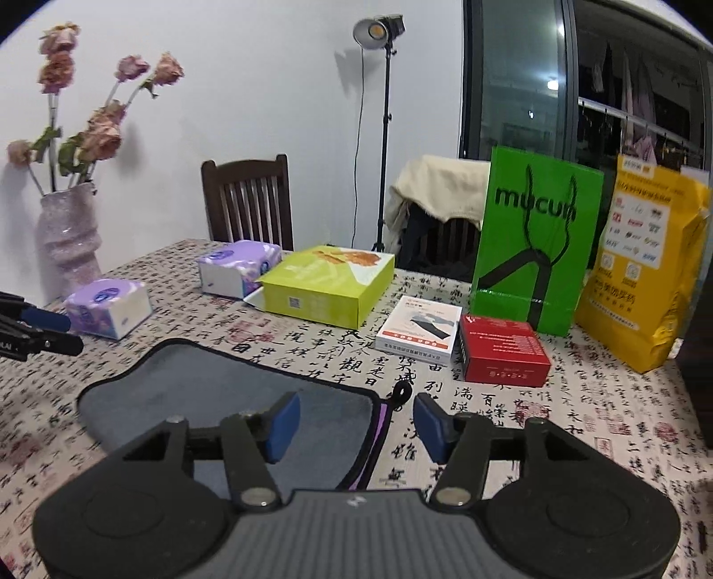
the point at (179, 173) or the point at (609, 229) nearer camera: the point at (609, 229)
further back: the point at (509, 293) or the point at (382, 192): the point at (382, 192)
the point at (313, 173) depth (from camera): 144 cm
